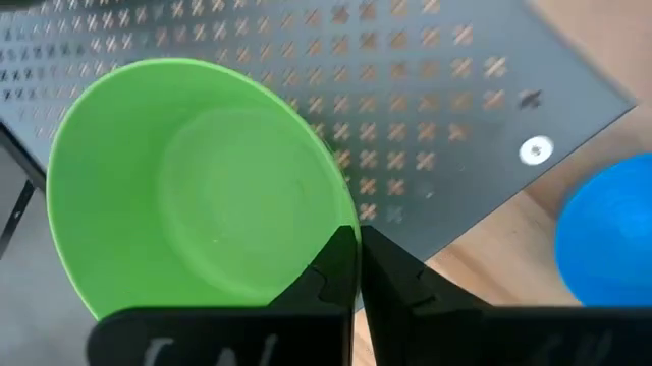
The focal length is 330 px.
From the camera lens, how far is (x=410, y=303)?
0.061m

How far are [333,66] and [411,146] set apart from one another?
45 millimetres

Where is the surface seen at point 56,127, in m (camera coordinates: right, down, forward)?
(-0.165, -0.036, 0.197)

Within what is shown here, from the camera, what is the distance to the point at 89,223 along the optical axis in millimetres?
133

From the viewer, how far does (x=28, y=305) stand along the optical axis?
220.5 cm

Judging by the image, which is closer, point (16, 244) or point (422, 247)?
point (422, 247)

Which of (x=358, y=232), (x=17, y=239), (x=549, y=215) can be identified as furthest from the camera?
(x=17, y=239)

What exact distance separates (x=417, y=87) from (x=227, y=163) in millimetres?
85

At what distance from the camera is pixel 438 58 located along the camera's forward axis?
0.391 feet

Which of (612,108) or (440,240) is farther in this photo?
(440,240)

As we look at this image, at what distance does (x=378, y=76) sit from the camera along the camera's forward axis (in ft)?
0.421

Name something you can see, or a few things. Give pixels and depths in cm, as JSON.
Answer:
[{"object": "green bowl", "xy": [194, 183], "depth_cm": 15.2}]

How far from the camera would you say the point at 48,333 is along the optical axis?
2.188 metres

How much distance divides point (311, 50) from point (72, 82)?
14.7 centimetres

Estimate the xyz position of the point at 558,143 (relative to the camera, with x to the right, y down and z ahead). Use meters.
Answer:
(0.079, -0.015, 0.112)

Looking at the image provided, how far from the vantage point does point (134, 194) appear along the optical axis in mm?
146

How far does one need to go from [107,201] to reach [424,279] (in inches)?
5.25

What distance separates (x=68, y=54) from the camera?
18.3 cm
